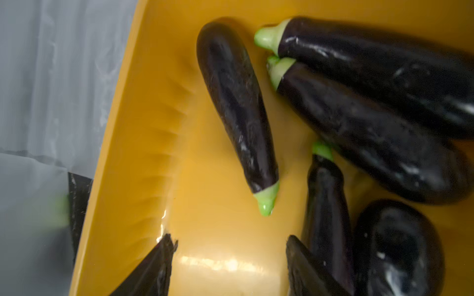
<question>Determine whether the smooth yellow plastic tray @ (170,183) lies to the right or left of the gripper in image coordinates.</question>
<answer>left</answer>
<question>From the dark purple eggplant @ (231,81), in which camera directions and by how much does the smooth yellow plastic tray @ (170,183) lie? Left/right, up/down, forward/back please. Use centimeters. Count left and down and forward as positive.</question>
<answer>(+6.3, +7.7, +5.6)</answer>
